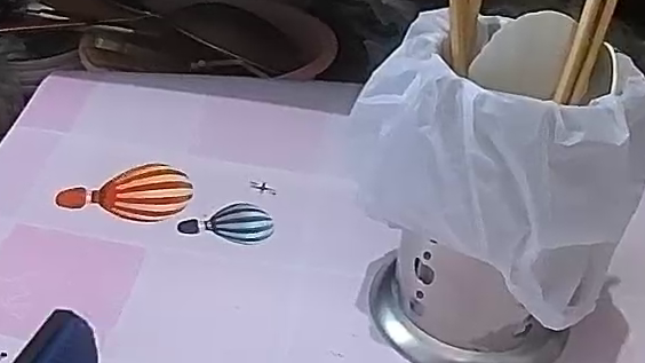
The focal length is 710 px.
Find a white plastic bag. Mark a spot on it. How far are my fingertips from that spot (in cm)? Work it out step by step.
Where the fingertips would meet: pixel (378, 306), depth: about 13.1 cm
White plastic bag: pixel (530, 187), depth: about 29.1 cm
Ahead = object depth - fingertip depth = 29.1 - 13.1 = 16.0 cm
Right of the fingertips: about 6.3 cm
Down from the fingertips: about -0.8 cm
Total distance = sqrt(ahead^2 + right^2 + down^2) = sqrt(16.0^2 + 6.3^2 + (-0.8)^2) = 17.2 cm
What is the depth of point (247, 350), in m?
0.36
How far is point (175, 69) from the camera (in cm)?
67.5
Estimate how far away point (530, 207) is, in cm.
29.3
